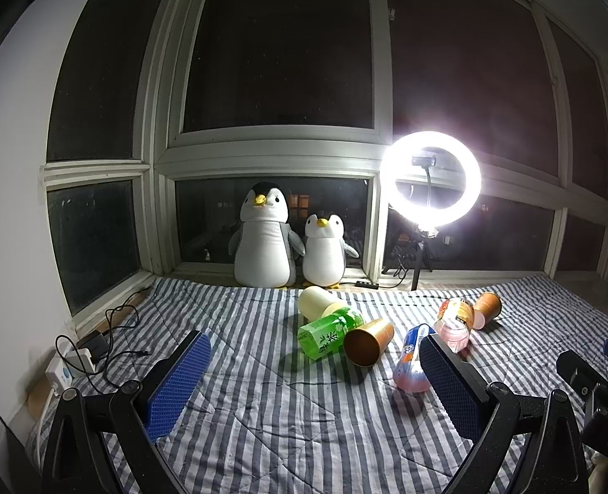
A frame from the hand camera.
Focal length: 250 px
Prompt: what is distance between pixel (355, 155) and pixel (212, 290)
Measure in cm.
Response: 55.0 cm.

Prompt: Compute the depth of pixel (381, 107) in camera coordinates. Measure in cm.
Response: 65.3 cm.

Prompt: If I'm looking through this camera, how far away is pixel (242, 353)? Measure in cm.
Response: 43.6 cm.

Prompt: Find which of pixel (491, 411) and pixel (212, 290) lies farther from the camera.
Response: Pixel (212, 290).

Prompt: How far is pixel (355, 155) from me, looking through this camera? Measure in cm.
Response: 68.9 cm.

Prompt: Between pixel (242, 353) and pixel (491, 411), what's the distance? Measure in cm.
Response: 44.6 cm.

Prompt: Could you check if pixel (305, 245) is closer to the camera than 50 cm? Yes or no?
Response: No.

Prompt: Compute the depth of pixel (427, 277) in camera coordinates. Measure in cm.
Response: 79.5 cm.

